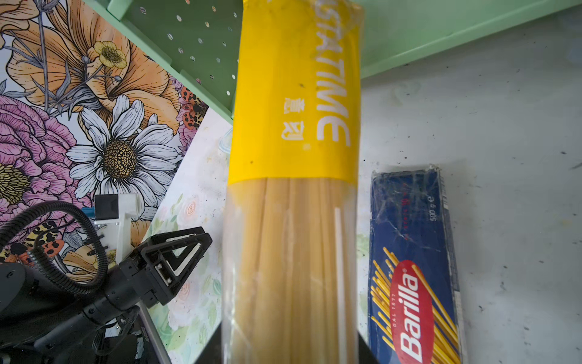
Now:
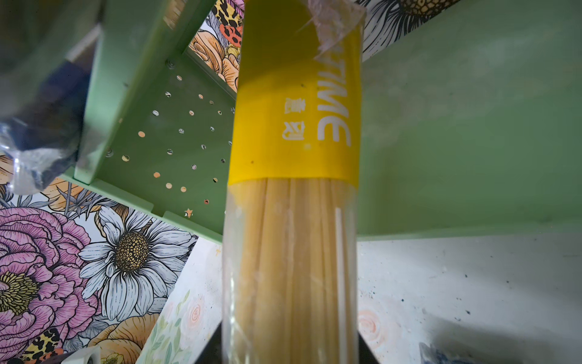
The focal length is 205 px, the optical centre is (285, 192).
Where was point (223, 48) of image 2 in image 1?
out of view
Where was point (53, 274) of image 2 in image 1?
[42, 170]
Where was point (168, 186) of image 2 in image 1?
[180, 50]
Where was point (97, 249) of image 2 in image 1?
[85, 152]
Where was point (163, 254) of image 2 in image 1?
[151, 167]
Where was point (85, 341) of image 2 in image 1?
[84, 236]
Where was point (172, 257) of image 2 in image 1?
[161, 171]
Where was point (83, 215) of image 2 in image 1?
[65, 114]
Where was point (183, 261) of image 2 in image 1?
[171, 176]
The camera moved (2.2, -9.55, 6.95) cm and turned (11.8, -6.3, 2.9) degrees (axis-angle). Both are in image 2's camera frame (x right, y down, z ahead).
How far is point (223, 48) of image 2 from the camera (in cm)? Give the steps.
Same point in image 1: out of view, so can't triangulate
Estimated depth ≈ 44.4 cm
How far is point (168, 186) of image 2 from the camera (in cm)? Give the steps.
Same point in image 1: (180, 50)
Lens distortion: small, but non-square pixels can throw off triangulation
Estimated depth ≈ 22.5 cm
